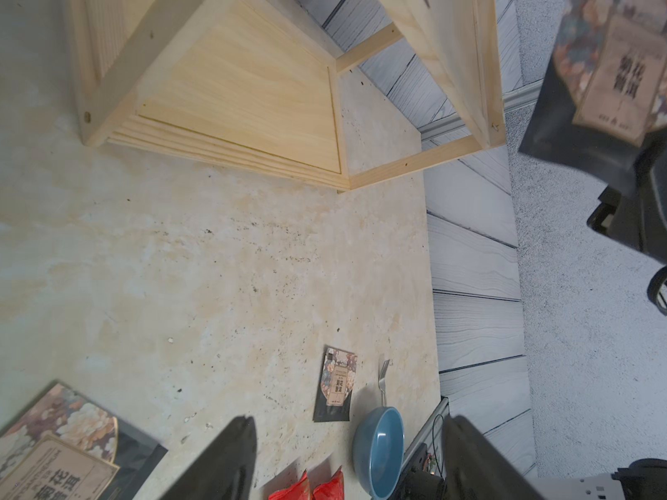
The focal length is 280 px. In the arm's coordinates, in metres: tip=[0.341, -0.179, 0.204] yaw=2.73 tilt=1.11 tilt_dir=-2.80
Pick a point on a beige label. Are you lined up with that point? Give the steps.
Beige label: at (58, 473)
Spot straight below the gripper: (341, 423)
Offset right in the picture ≈ -0.027 m
Offset up in the picture ≈ -0.050 m
Picture right, in the arm's axes = (cos(yaw), sin(yaw)) = (cos(2.73), sin(2.73)) = (-0.916, 0.400)
Picture up, in the arm's axes = (-sin(yaw), cos(yaw)) = (-0.400, -0.916)
Move = offset right * picture right + offset up * picture up = -0.027 * (-0.916, 0.400) + (-0.050) * (-0.400, -0.916) = (0.045, 0.035) m
New position = tip + move = (0.341, -0.179) + (0.045, 0.035) = (0.386, -0.144) m
Length of the move = sqrt(0.045^2 + 0.035^2) = 0.057 m
Lined up (within 0.02 m)? 0.057 >= 0.02, so no
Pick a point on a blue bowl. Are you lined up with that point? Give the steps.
Blue bowl: at (380, 471)
Spot straight below the gripper: (341, 423)
Offset right in the picture ≈ 0.348 m
Offset up in the picture ≈ -0.180 m
Picture right, in the arm's axes = (cos(yaw), sin(yaw)) = (cos(2.73), sin(2.73)) = (-0.916, 0.400)
Picture up, in the arm's axes = (-sin(yaw), cos(yaw)) = (-0.400, -0.916)
Move = offset right * picture right + offset up * picture up = 0.348 * (-0.916, 0.400) + (-0.180) * (-0.400, -0.916) = (-0.247, 0.304) m
New position = tip + move = (0.341, -0.179) + (-0.247, 0.304) = (0.094, 0.125) m
Length of the move = sqrt((-0.247)^2 + 0.304^2) = 0.392 m
Lined up (within 0.02 m)? 0.392 >= 0.02, so no
